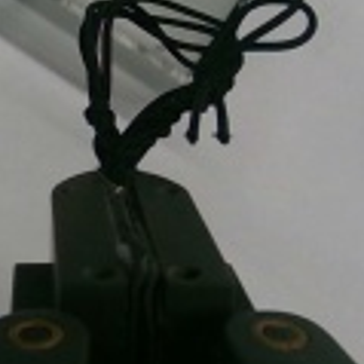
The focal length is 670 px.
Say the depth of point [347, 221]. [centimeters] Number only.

22.7

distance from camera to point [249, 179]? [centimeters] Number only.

22.4

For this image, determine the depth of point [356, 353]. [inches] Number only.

8.9

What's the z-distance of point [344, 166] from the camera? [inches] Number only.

9.0

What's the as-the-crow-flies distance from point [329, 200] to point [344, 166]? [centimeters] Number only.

1.2

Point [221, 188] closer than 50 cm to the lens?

Yes

